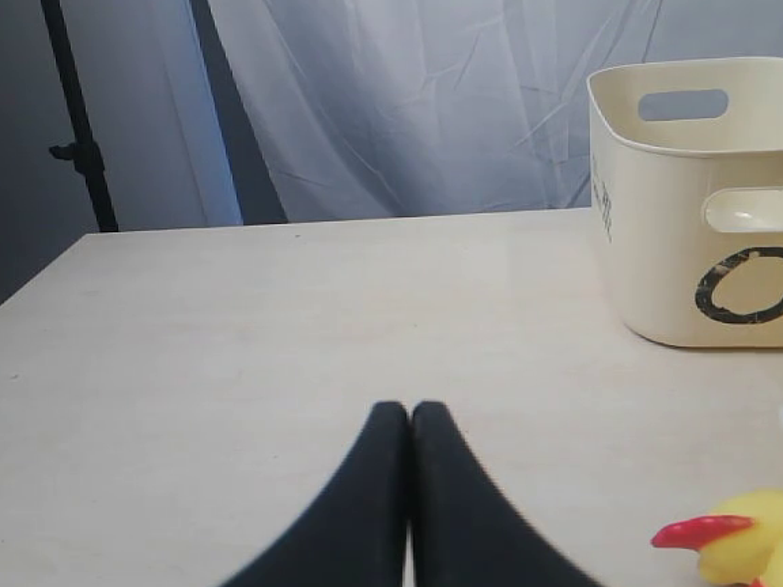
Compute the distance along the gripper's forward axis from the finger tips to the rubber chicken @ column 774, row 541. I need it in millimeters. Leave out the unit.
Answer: 109
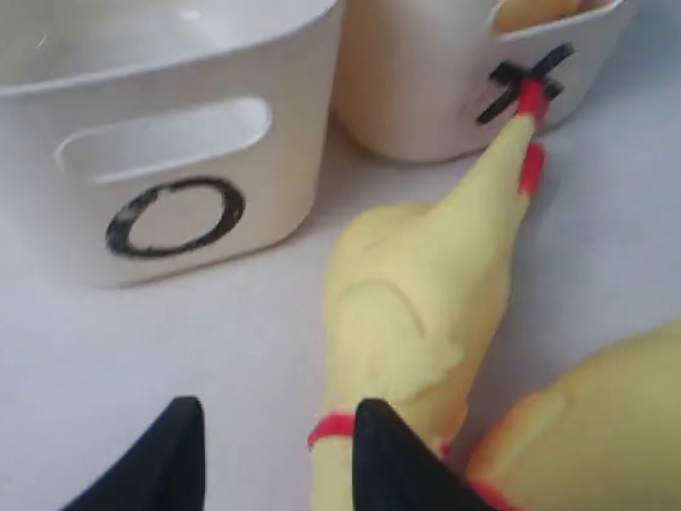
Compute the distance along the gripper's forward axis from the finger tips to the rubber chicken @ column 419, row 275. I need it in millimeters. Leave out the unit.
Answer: 110
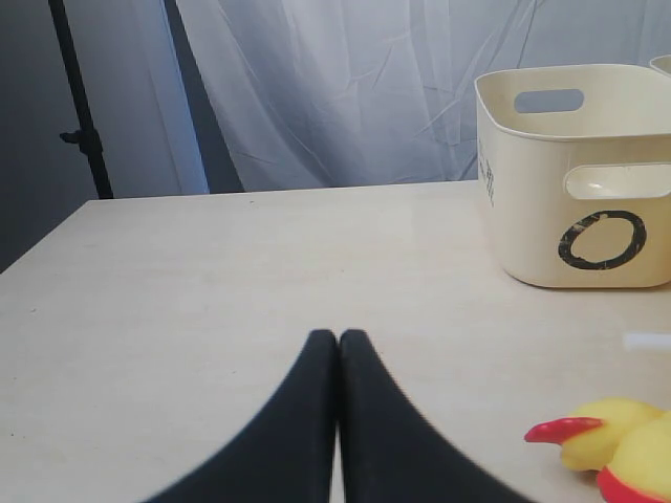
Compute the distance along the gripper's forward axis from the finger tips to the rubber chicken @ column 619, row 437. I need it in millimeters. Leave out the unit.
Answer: 109
